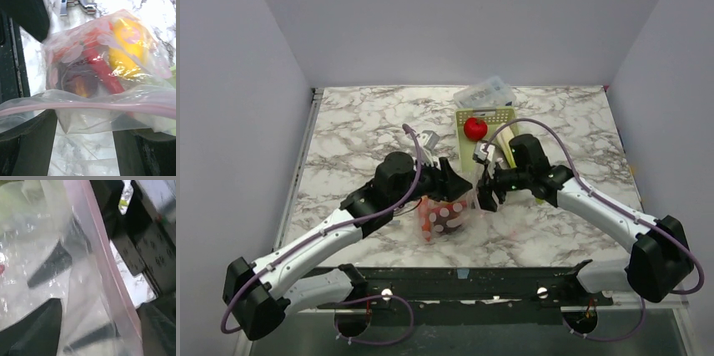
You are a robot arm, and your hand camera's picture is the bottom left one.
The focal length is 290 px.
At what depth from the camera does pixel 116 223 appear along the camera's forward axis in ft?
0.662

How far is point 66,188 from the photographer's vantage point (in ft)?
0.534

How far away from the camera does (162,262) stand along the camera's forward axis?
167 mm

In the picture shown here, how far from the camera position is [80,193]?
16.3cm

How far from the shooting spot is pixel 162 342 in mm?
88

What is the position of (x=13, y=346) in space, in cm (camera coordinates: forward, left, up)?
(8.7, 2.2, -2.3)

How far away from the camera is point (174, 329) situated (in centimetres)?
10.0

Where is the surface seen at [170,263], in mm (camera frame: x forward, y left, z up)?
(158, -46, 2)

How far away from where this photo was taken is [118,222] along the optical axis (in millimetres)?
198

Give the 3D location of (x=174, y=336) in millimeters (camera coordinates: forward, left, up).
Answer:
(94, -29, -23)

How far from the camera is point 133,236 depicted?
19.5cm

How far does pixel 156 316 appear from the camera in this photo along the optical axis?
0.380ft

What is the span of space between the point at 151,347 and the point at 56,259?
11.9 cm
